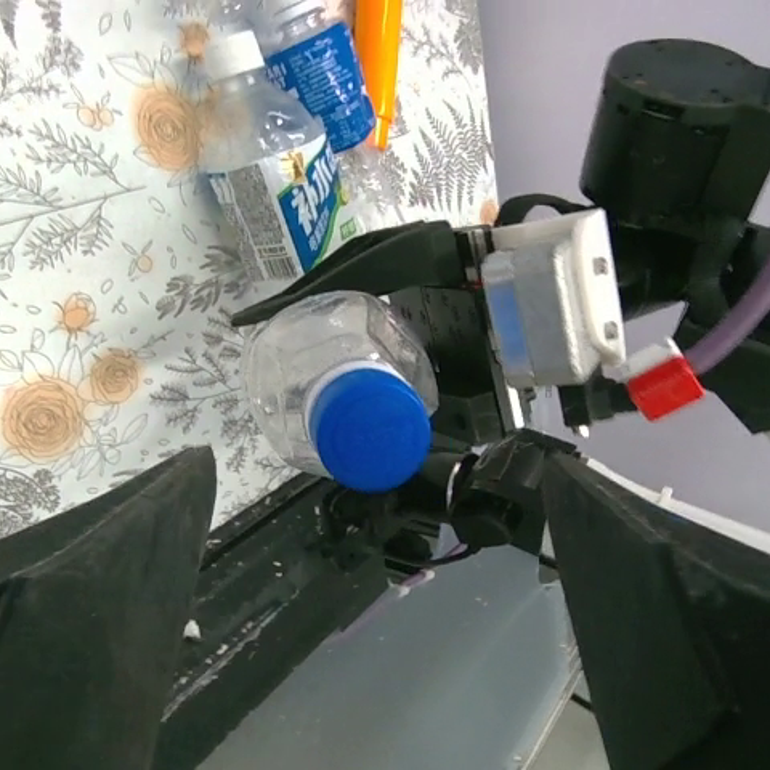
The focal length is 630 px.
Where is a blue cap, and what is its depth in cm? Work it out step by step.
Pixel: (368, 417)
Opposite edges: (343, 374), (399, 486)
Span in the image = √((399 − 343)² + (486 − 374)²) = 125 px
Real span ≈ 3.1 cm
Distance = focal length × real span / span in the image = 630 × 3.1 / 125 = 15.6 cm
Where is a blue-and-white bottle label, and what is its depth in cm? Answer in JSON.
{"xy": [321, 71], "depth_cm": 36.1}
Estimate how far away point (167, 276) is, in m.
0.357
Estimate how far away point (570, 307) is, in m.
0.178
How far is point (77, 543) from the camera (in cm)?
8.9
